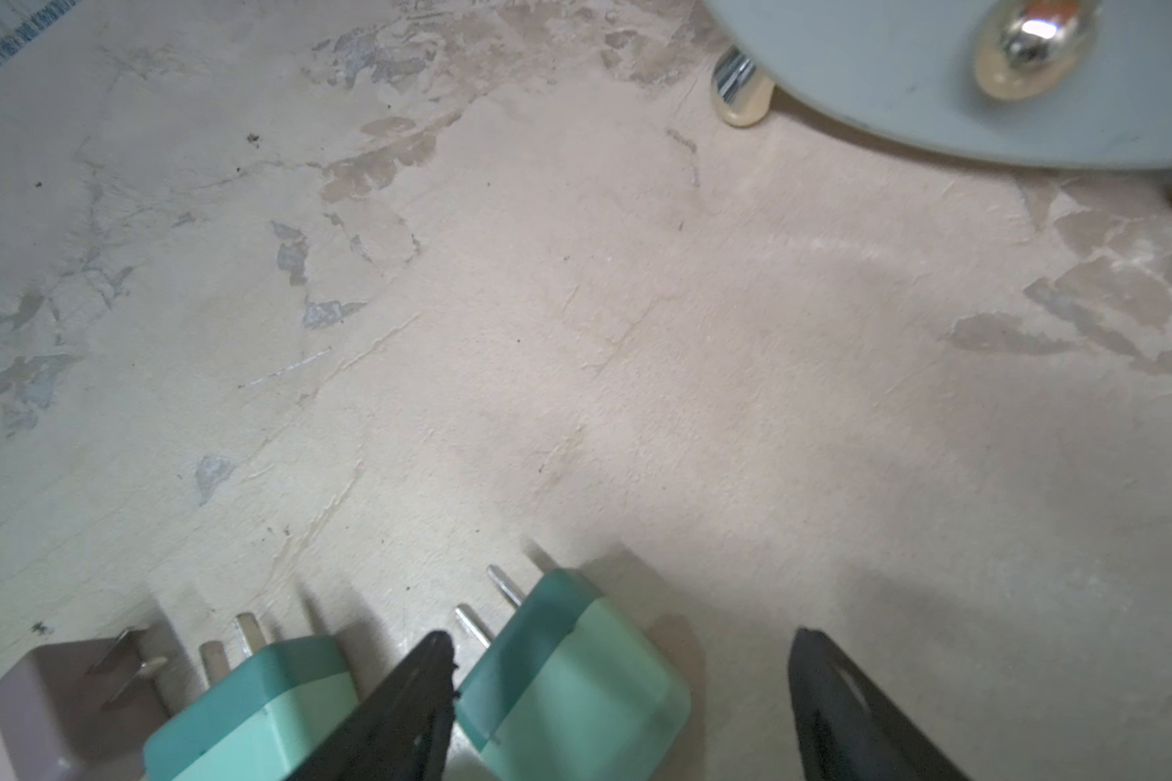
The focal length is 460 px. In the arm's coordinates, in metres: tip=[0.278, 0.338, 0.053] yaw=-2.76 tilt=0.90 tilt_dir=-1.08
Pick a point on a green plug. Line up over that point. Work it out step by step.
Green plug: pixel (572, 694)
Going straight down, the gripper lands at: (631, 658)
Offset right in the picture: about -0.012 m
Offset up in the picture: about -0.007 m
Picture right, in the arm's axes = (cos(yaw), sin(yaw)) = (cos(-2.76), sin(-2.76)) = (-0.928, -0.372)
Picture up, in the arm's axes = (-sin(yaw), cos(yaw)) = (0.372, -0.928)
Move = offset right * picture right + offset up * picture up = -0.012 * (-0.928, -0.372) + (-0.007) * (0.372, -0.928) = (0.009, 0.011) m
New position = tip + move = (0.278, 0.338) + (0.009, 0.011) = (0.287, 0.349) m
Distance to move = sqrt(0.009^2 + 0.011^2) = 0.014 m
Already lined up (within 0.02 m)? 0.014 < 0.02, so yes
